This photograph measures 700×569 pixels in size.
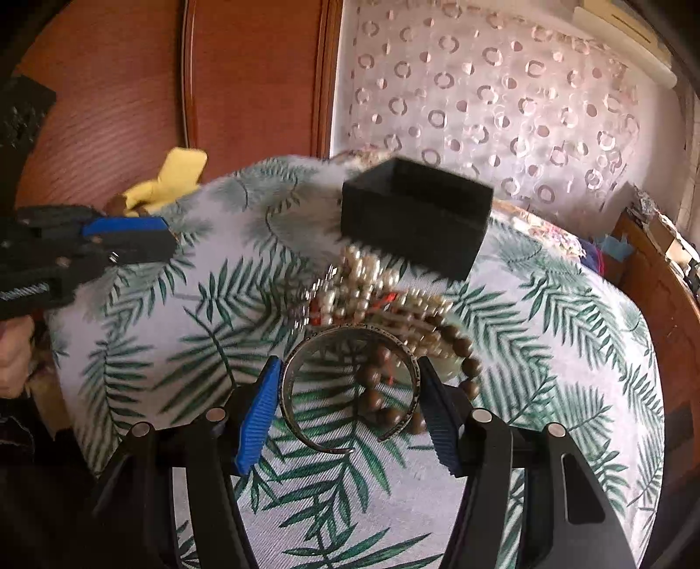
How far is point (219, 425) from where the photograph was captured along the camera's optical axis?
6.7 cm

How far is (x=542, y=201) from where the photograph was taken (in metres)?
1.531

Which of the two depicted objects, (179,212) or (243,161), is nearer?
(179,212)

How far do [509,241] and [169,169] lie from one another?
26.24 inches

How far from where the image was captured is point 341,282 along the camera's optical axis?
0.190 metres

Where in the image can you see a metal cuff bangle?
(350, 385)

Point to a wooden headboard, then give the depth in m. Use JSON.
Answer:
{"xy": [245, 79], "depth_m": 0.706}

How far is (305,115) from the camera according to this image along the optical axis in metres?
1.079

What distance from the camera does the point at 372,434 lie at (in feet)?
0.430

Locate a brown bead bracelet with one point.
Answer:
[455, 350]

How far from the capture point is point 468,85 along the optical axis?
131.6cm

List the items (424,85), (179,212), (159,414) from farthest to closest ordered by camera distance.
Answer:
(424,85) > (179,212) > (159,414)

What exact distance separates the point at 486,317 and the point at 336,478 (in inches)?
6.31

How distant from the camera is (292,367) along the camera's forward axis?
113 mm

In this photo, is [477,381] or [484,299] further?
[484,299]

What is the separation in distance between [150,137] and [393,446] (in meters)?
0.958

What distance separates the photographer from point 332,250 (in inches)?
9.54

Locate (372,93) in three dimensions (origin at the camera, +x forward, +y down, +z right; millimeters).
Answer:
(1699, -1599, 186)

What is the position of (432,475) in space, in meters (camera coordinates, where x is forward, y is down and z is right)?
(0.114, 0.095, 0.044)

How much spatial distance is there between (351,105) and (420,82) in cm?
63.0
